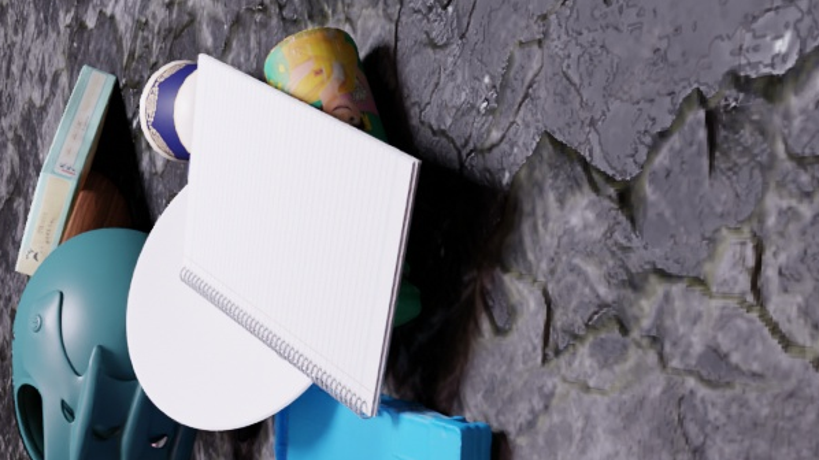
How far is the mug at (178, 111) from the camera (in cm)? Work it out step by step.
Endpoints: (210, 57), (177, 161)
Actual size ≈ 9.1 cm
Size in the image = √((210 − 177)² + (161 − 57)²) = 109 px
Focal length ≈ 1260 px
Depth = focal length × actual size ÷ size in the image = 1260 × 9.1 ÷ 109 = 105.2 cm
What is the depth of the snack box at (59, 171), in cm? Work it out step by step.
Endpoints: (101, 70), (23, 274)
Actual size ≈ 23.2 cm
Size in the image = √((101 − 23)² + (274 − 70)²) = 218 px
Depth = focal length × actual size ÷ size in the image = 1260 × 23.2 ÷ 218 = 134.1 cm
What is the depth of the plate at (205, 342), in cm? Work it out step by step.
Endpoints: (161, 212), (287, 406)
Actual size ≈ 17.9 cm
Size in the image = √((287 − 161)² + (406 − 212)²) = 231 px
Depth = focal length × actual size ÷ size in the image = 1260 × 17.9 ÷ 231 = 97.6 cm
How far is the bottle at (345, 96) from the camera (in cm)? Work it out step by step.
Endpoints: (277, 42), (419, 313)
Actual size ≈ 20.9 cm
Size in the image = √((419 − 277)² + (313 − 42)²) = 306 px
Depth = focal length × actual size ÷ size in the image = 1260 × 20.9 ÷ 306 = 86.1 cm
